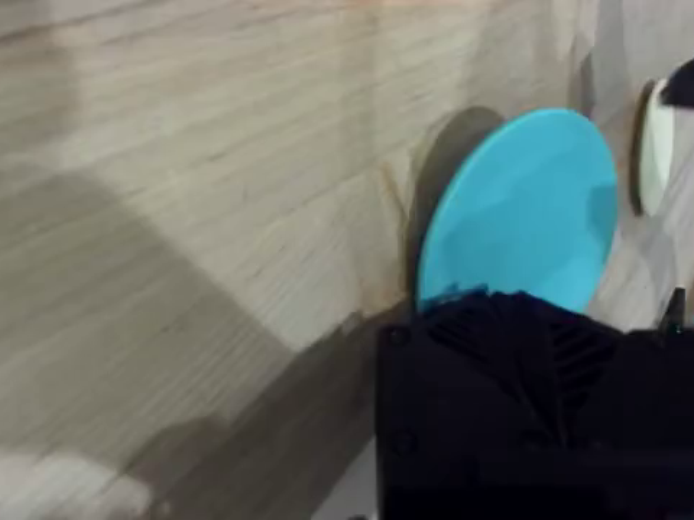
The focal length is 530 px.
[request] Please verify whether the lens is less than 200 centimetres from the spot at pixel (675,315).
[reply] Yes.
[request] Where in the image can you see a blue plate?
[reply] (521,210)
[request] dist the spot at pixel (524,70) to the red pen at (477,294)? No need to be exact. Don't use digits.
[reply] Not in frame.
[request] What is the distance between the spot at pixel (495,327) and the spot at pixel (357,158), measured point to point? No need to be exact. Don't use digits.
[reply] Seven centimetres.
